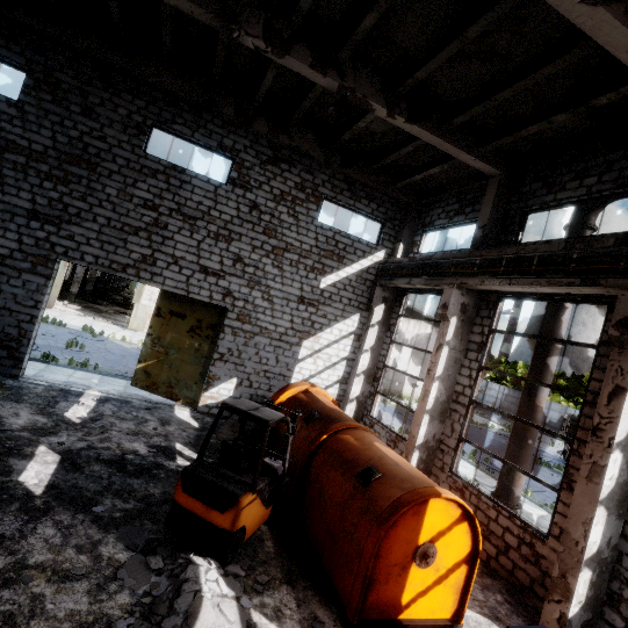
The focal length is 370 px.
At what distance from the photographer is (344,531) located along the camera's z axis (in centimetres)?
665

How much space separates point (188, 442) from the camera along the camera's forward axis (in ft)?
34.5

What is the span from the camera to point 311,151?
13.4m

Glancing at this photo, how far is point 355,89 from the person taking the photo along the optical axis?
30.3 ft

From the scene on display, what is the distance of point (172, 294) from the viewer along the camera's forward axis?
1384 cm

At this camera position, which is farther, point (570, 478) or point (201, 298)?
point (201, 298)

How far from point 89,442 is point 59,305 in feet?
82.8

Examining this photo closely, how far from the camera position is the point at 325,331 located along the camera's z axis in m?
14.7

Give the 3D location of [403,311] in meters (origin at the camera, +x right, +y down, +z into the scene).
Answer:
(3.54, -0.13, 14.93)

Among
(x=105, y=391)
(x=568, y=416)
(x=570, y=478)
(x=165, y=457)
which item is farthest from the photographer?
(x=568, y=416)

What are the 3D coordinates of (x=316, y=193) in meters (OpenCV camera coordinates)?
(0.07, -4.63, 14.03)

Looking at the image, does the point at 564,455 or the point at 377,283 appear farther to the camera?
the point at 564,455

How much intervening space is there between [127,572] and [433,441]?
8.37m

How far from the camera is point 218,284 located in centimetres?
1304

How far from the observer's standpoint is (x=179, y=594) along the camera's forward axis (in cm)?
517

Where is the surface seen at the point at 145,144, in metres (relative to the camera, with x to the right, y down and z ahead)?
(-5.58, -5.63, 11.92)

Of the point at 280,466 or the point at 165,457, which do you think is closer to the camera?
the point at 280,466

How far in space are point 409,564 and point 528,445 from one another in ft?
18.4

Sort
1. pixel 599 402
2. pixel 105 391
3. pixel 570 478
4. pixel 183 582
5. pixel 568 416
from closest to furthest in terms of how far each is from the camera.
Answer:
pixel 183 582 < pixel 599 402 < pixel 570 478 < pixel 105 391 < pixel 568 416

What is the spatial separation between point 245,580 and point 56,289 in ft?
92.1

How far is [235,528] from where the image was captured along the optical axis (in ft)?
20.1

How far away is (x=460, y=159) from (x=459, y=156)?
0.20 metres

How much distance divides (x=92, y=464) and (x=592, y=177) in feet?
43.3
